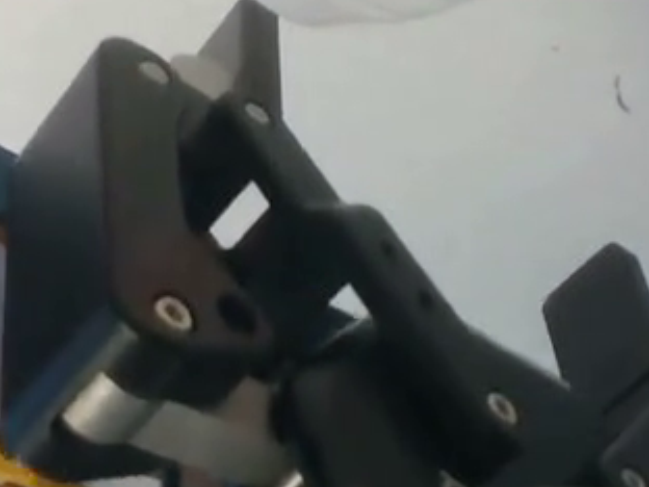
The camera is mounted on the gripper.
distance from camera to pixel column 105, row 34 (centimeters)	45
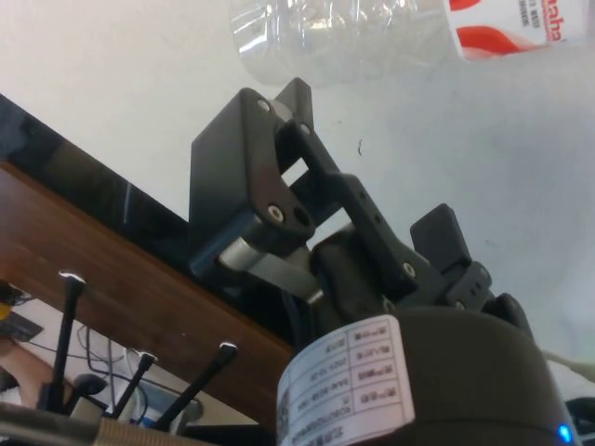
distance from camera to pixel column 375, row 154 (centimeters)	40
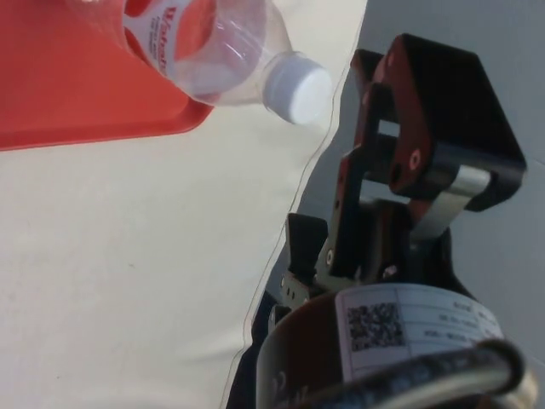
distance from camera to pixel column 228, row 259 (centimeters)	72
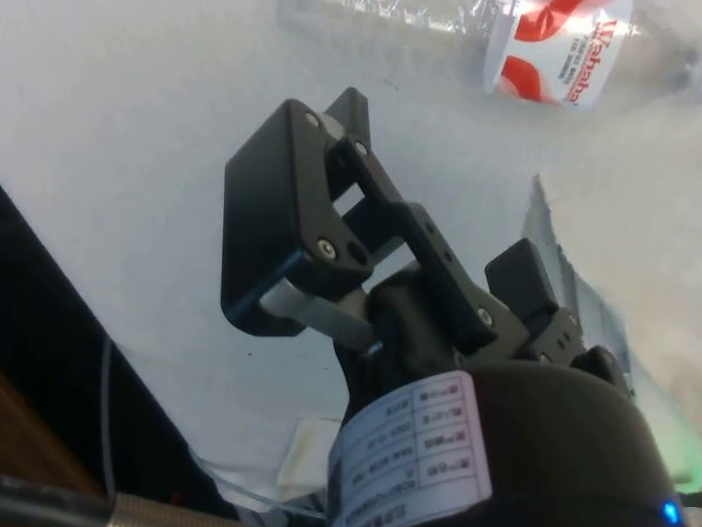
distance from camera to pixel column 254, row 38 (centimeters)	39
